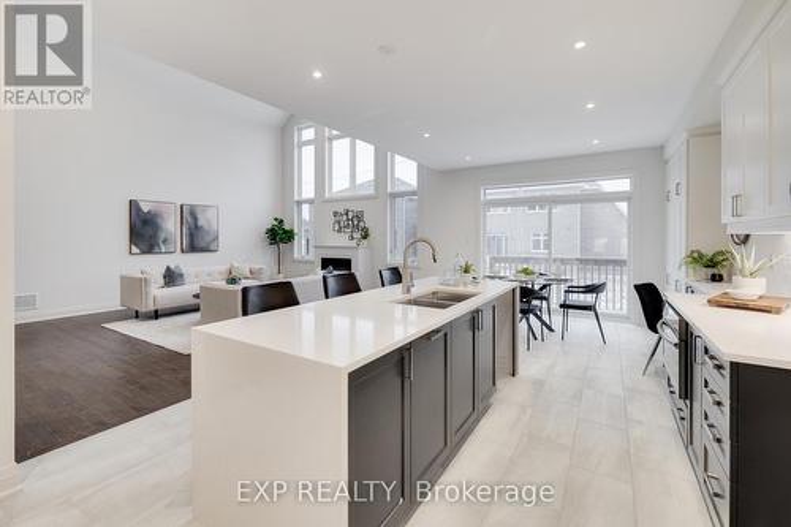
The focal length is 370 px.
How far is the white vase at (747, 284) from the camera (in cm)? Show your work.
Opposite edges: (731, 285), (766, 286)
Physical size ≈ 21.6 cm
Size in the image = √((766 - 731)² + (286 - 285)²) = 35 px
Distance = focal length × physical size / size in the image = 370 × 21.6 / 35 = 228.3 cm
